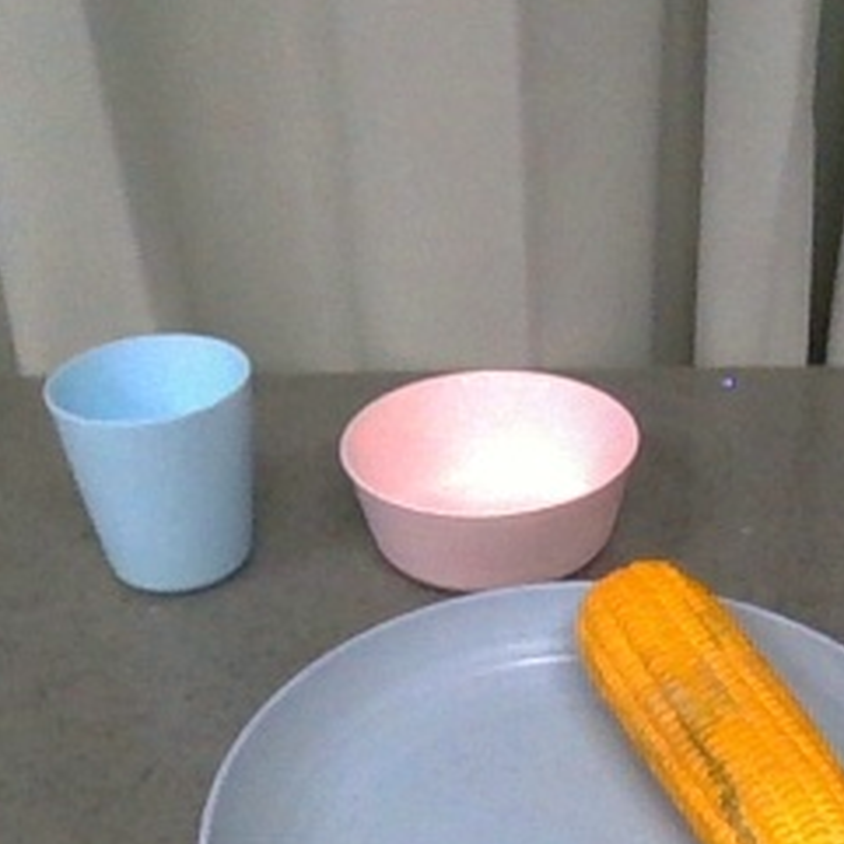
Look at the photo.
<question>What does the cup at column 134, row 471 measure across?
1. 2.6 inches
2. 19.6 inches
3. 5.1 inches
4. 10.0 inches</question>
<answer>1. 2.6 inches</answer>
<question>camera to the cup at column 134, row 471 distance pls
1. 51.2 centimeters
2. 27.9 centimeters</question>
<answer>1. 51.2 centimeters</answer>
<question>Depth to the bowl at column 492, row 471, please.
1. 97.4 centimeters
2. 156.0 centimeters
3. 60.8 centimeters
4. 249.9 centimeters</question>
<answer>3. 60.8 centimeters</answer>
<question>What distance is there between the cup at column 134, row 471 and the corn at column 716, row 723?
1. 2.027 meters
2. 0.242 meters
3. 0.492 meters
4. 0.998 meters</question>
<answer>2. 0.242 meters</answer>
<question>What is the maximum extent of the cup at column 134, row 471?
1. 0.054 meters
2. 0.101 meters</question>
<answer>2. 0.101 meters</answer>
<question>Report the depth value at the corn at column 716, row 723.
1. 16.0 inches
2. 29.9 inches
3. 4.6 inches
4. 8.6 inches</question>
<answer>1. 16.0 inches</answer>
